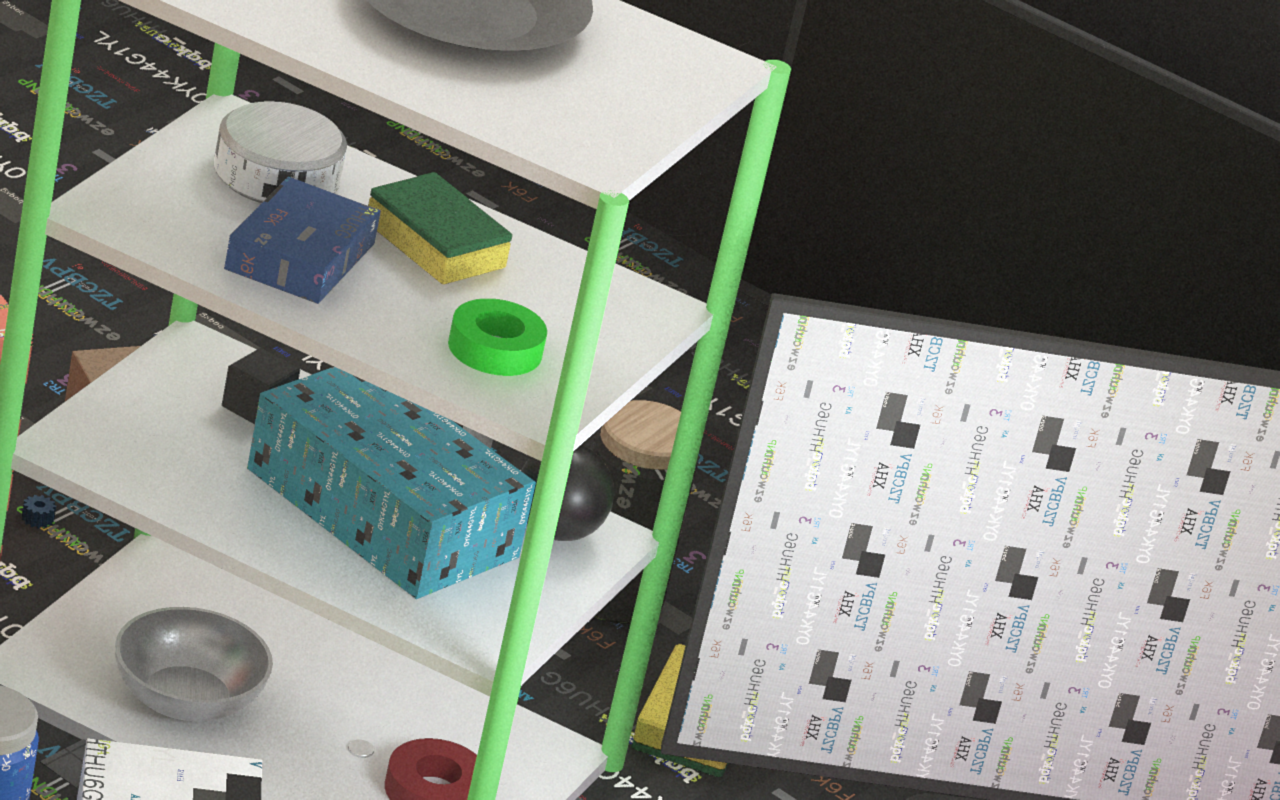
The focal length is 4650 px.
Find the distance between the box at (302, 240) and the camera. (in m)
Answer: Approximately 3.0 meters.
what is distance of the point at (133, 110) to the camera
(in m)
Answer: Approximately 3.9 meters.
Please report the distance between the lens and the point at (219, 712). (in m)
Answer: Approximately 3.2 meters.
